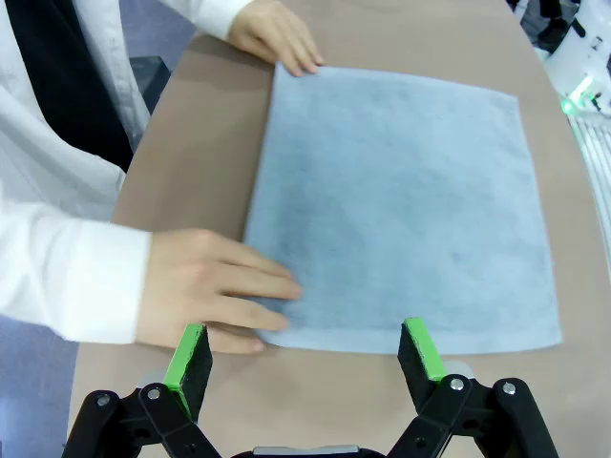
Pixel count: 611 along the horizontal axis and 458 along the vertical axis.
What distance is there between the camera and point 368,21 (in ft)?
1.572

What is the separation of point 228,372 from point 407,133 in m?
0.319

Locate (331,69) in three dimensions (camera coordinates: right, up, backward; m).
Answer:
(0.036, 0.222, -0.427)

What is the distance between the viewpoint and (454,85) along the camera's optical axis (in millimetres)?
417

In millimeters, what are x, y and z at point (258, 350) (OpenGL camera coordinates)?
(-39, -96, -275)

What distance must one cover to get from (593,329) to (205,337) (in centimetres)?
39.6

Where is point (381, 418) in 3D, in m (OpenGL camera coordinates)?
(0.066, -0.158, -0.264)

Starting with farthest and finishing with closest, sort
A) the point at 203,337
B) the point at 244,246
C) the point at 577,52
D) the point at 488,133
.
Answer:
1. the point at 577,52
2. the point at 488,133
3. the point at 244,246
4. the point at 203,337

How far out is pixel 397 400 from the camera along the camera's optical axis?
270 millimetres

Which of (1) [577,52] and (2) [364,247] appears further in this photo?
(1) [577,52]

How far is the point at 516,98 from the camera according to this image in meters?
0.412

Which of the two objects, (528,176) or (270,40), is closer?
(528,176)

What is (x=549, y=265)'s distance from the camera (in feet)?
1.026

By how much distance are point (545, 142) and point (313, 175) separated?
0.325 m

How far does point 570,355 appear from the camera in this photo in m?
0.272

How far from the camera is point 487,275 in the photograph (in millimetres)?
312

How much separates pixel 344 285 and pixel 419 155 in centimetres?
17.4

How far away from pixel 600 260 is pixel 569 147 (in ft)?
0.557

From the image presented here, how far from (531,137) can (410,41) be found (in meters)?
0.230

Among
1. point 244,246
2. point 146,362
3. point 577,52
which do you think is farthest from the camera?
point 577,52

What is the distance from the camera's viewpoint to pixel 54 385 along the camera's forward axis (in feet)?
3.492

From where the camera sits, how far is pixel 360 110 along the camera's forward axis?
0.396m

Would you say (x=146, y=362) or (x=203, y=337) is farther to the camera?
(x=146, y=362)
